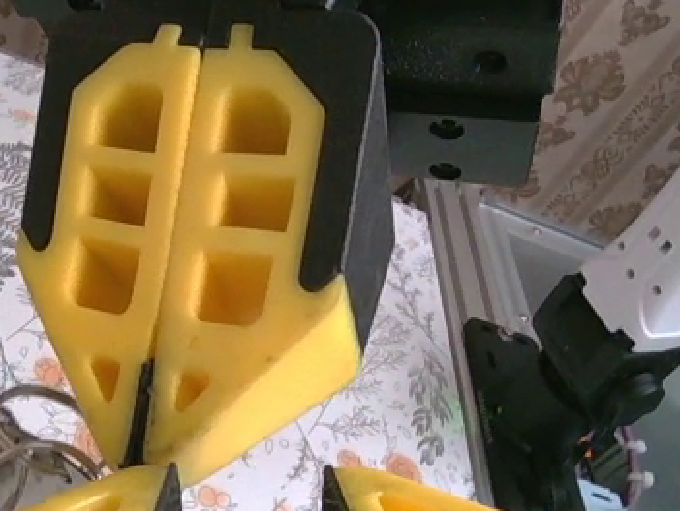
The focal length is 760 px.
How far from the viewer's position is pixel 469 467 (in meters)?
0.555

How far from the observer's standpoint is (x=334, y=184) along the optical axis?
10.2cm

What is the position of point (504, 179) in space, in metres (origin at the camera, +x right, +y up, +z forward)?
(0.034, 0.016, 0.163)

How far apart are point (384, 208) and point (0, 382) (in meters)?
0.367

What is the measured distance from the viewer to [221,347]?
10.3 cm

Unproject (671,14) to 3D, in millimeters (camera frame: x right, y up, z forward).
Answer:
(298, 220, 717)

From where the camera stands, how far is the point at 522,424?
57.2 centimetres

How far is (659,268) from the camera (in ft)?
1.520

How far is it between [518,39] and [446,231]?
24.74 inches

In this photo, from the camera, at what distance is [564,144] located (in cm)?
81.0

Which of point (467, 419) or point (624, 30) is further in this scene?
point (624, 30)

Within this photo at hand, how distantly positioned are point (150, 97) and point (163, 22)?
0.013 meters

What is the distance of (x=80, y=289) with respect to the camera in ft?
0.357

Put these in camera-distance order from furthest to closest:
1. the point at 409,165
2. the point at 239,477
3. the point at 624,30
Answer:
the point at 624,30, the point at 239,477, the point at 409,165

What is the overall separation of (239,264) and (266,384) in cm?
1.7

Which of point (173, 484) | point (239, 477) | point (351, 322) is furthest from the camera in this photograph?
point (239, 477)

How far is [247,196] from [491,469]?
1.614ft

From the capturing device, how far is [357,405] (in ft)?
1.780

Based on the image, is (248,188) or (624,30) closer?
(248,188)

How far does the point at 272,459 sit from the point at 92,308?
0.385 meters

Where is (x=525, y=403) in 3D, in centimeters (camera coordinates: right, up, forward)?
(13.2, -10.6, 56.8)

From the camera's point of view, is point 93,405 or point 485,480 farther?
point 485,480

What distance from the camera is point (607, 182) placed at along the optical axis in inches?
33.32
